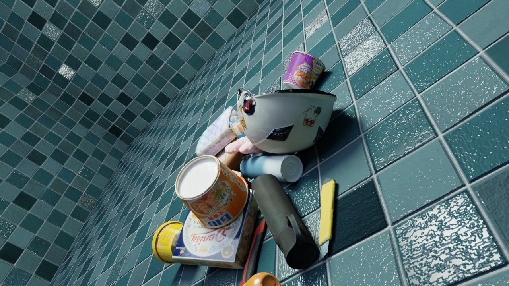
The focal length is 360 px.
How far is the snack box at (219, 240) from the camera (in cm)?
87.5
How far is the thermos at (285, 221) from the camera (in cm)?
73.4
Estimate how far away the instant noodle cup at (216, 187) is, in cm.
85.0
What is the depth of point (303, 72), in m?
1.035
